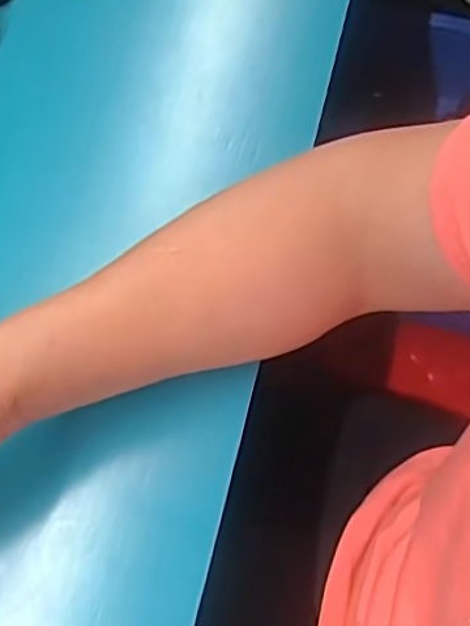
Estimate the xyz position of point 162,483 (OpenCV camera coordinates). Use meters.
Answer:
(-0.037, 0.086, 0.367)

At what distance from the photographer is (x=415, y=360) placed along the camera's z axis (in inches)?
27.38

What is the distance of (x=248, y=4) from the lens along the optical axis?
52.1 centimetres

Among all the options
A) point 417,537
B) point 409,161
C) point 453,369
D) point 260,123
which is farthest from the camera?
point 453,369

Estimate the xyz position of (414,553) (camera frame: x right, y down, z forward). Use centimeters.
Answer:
(9.3, 12.5, 38.7)

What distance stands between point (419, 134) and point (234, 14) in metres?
0.209

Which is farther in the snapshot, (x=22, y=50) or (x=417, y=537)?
(x=22, y=50)

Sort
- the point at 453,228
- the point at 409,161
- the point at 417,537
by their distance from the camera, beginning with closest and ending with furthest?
the point at 453,228, the point at 409,161, the point at 417,537

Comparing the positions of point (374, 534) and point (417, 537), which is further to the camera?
point (374, 534)

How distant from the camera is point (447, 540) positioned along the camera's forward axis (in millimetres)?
350

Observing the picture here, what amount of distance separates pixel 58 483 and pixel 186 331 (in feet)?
0.445

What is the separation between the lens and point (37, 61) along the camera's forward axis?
491mm

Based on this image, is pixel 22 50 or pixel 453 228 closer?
pixel 453 228

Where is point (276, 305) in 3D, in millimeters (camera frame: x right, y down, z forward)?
(19, -3, 352)

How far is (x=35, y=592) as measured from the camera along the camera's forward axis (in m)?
0.341

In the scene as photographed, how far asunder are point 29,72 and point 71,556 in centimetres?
31.6

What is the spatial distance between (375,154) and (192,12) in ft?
0.734

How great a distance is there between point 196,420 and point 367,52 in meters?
0.541

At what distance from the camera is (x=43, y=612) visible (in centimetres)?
33.7

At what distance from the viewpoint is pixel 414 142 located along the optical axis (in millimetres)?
358

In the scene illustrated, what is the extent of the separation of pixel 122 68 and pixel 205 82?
0.197 ft

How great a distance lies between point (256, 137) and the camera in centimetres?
46.2

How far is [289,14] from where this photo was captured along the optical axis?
512 mm
